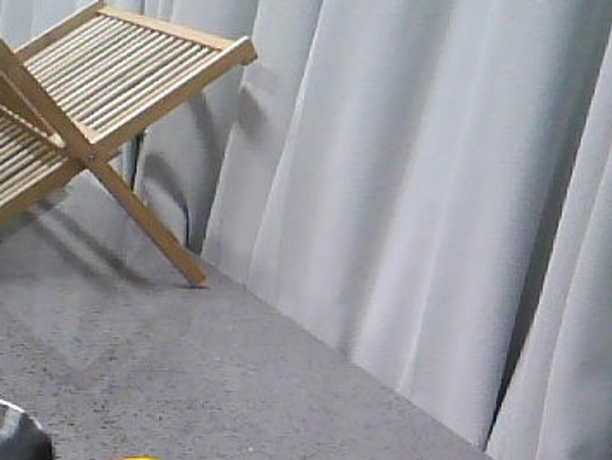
camera-to-spot at (358, 142) distance:
810 mm.
camera-to-spot at (414, 139) distance:
804 mm.
the wooden folding rack at (38, 104) vs the spot at (524, 324) closest:
The spot at (524, 324).
Distance (the spot at (524, 324), the wooden folding rack at (38, 104)):
471 mm.
3D distance between the spot at (358, 142) and the spot at (102, 97):
296 mm.
camera proximity the spot at (102, 97) vs the spot at (412, 217):
The spot at (412, 217).
dist the spot at (414, 139) to the spot at (564, 267):
243 mm.
estimated depth of the spot at (564, 267):
607 mm.
